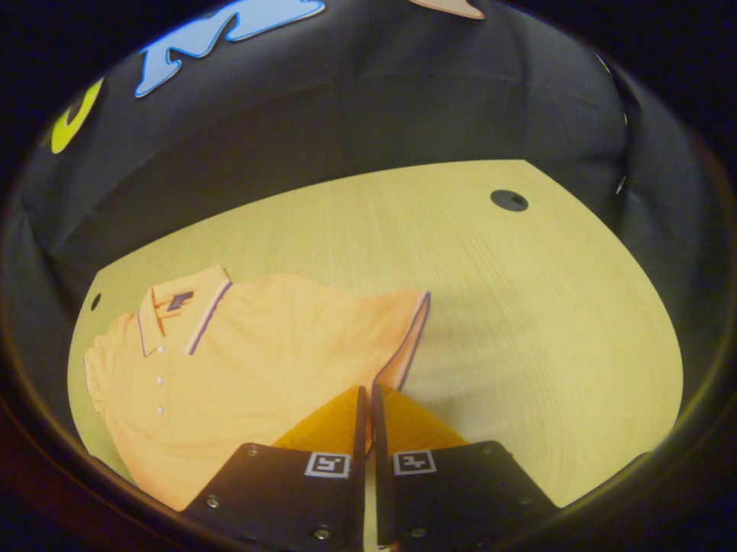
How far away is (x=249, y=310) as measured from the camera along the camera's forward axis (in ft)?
0.738

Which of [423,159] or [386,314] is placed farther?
[423,159]

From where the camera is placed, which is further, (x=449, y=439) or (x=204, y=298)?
(x=204, y=298)

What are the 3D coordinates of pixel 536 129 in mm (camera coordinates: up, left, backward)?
(325, -322, -304)

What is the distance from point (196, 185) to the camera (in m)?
0.330

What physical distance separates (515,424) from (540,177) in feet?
1.404

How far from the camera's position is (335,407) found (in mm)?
112

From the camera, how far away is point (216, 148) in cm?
28.6

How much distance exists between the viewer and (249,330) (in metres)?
0.208

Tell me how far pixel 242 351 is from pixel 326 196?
0.274m

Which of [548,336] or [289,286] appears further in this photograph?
[289,286]

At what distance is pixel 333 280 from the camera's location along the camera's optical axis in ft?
0.770

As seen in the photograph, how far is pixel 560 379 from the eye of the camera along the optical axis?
0.409 feet

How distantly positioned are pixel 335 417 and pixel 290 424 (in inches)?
2.69

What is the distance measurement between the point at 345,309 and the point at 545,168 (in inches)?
20.61

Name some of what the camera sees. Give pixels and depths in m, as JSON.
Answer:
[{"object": "table", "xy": [490, 307], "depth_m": 0.183}, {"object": "orange polo shirt", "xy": [236, 360], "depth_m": 0.186}, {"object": "black cloth wall", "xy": [375, 100], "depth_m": 0.275}, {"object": "collar", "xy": [192, 311], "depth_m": 0.230}]

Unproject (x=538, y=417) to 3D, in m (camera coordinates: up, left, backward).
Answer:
(-0.110, -0.118, -0.111)

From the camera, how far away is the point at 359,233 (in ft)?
0.913
